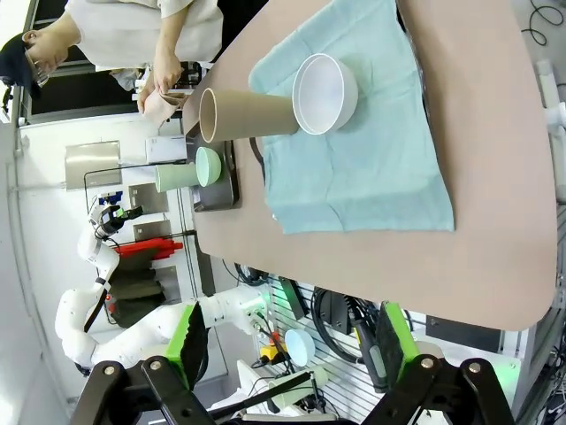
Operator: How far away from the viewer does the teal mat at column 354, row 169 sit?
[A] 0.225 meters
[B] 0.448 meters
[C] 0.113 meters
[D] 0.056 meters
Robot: B
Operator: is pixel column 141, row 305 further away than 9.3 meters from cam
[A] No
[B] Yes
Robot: A
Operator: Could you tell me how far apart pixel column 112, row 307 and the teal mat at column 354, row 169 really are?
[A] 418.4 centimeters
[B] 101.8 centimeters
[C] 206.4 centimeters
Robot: A
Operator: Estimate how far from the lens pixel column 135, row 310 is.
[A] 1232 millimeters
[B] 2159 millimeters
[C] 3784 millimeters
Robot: C
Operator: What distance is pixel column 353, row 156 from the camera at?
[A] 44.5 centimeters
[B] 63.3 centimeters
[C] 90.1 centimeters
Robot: A
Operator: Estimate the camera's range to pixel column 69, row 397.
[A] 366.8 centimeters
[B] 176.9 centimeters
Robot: A
